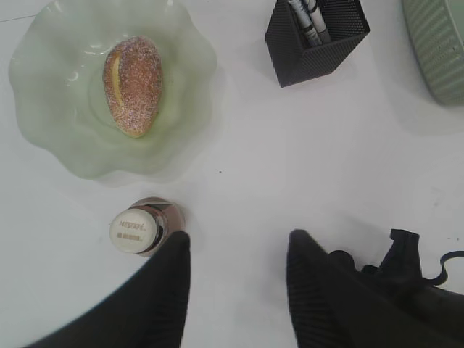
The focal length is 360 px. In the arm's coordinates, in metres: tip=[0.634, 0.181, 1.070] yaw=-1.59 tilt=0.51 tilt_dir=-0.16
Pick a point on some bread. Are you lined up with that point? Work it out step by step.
Bread: at (132, 86)
Where the gripper would land: (215, 224)
Offset right in the image ≈ -0.091 m
Offset up in the image ≈ 0.145 m
Image right, in the arm's axes = (cos(yaw), sin(yaw)) = (cos(-1.59), sin(-1.59)) = (-0.019, -1.000)
Image up, in the arm's axes = (-sin(yaw), cos(yaw)) = (1.000, -0.019)
Move = offset right * image right + offset up * image up = -0.091 * (-0.019, -1.000) + 0.145 * (1.000, -0.019) = (0.147, 0.088) m
Goal = tip + move = (0.634, 0.181) + (0.147, 0.088) = (0.781, 0.269) m
Length of the move = sqrt(0.147^2 + 0.088^2) = 0.171 m
Lined up (within 0.02 m)? 0.171 >= 0.02, so no
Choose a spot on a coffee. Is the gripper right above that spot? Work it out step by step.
Coffee: at (136, 228)
Where the gripper would land: (215, 224)
Offset right in the image ≈ -0.061 m
Offset up in the image ≈ 0.003 m
Image right, in the arm's axes = (cos(yaw), sin(yaw)) = (cos(-1.59), sin(-1.59)) = (-0.019, -1.000)
Image up, in the arm's axes = (-sin(yaw), cos(yaw)) = (1.000, -0.019)
Move = offset right * image right + offset up * image up = -0.061 * (-0.019, -1.000) + 0.003 * (1.000, -0.019) = (0.004, 0.061) m
Goal = tip + move = (0.634, 0.181) + (0.004, 0.061) = (0.638, 0.242) m
Length of the move = sqrt(0.004^2 + 0.061^2) = 0.061 m
Lined up (within 0.02 m)? 0.061 >= 0.02, so no
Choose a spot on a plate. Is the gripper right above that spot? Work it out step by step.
Plate: at (43, 109)
Where the gripper would land: (215, 224)
Offset right in the image ≈ -0.189 m
Offset up in the image ≈ 0.126 m
Image right, in the arm's axes = (cos(yaw), sin(yaw)) = (cos(-1.59), sin(-1.59)) = (-0.019, -1.000)
Image up, in the arm's axes = (-sin(yaw), cos(yaw)) = (1.000, -0.019)
Move = offset right * image right + offset up * image up = -0.189 * (-0.019, -1.000) + 0.126 * (1.000, -0.019) = (0.130, 0.187) m
Goal = tip + move = (0.634, 0.181) + (0.130, 0.187) = (0.764, 0.368) m
Length of the move = sqrt(0.130^2 + 0.187^2) = 0.228 m
Lined up (within 0.02 m)? 0.228 >= 0.02, so no
